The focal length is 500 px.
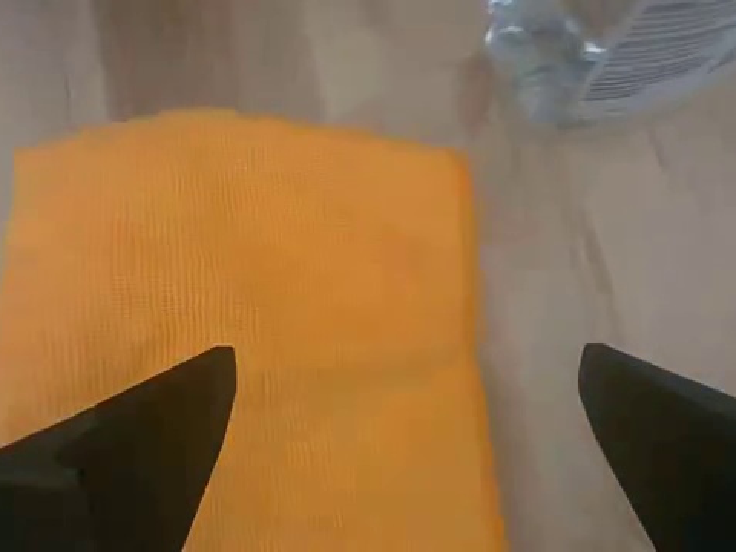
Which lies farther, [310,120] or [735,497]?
[310,120]

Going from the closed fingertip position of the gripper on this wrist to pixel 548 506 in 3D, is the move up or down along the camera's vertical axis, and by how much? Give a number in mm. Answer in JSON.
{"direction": "down", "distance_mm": 60}

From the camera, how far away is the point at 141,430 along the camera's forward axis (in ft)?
0.224

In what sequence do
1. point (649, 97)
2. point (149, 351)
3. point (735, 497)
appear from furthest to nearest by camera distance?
point (649, 97)
point (149, 351)
point (735, 497)

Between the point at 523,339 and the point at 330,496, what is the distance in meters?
0.087

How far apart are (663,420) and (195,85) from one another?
0.619ft

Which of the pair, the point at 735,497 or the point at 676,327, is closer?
the point at 735,497

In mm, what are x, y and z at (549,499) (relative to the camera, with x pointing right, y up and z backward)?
(63, -77, -171)

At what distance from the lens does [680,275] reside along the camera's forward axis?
187 millimetres

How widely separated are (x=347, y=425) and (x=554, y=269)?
0.318 ft

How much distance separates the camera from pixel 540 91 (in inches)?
7.78

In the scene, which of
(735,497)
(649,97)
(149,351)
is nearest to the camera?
(735,497)

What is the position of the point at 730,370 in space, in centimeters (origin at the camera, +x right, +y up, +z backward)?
(13.2, -3.4, -18.1)

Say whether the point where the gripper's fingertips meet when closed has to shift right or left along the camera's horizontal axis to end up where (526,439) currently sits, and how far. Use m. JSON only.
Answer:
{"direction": "right", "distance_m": 0.047}

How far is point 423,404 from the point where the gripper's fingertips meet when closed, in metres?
0.050

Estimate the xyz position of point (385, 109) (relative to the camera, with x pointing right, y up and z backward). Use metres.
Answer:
(0.007, 0.065, -0.194)

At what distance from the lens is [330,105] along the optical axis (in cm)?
19.3

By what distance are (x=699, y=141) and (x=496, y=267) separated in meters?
0.098

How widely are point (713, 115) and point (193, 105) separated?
206mm

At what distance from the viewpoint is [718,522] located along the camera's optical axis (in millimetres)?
71

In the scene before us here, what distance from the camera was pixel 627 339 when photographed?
18.2 centimetres

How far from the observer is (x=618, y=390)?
9.3 centimetres

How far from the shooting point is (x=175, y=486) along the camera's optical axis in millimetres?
79

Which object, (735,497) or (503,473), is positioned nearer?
(735,497)

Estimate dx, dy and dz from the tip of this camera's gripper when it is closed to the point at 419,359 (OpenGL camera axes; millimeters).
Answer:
(7, -7, -47)

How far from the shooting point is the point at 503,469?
17.3 cm

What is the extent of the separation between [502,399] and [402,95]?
121 millimetres
